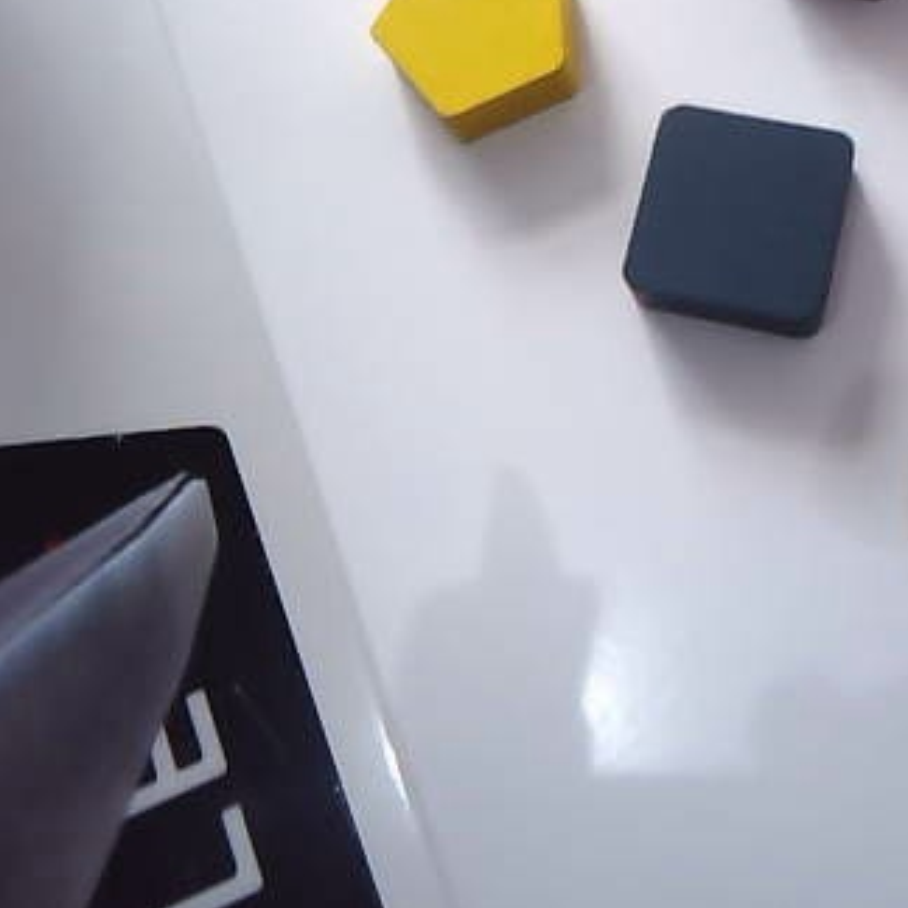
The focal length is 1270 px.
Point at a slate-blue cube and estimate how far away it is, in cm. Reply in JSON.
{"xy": [744, 194], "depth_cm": 20.7}
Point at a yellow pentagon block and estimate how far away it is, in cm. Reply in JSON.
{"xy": [477, 26], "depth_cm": 22.1}
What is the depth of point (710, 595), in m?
0.213
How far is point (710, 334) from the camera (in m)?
0.218
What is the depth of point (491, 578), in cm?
22.0
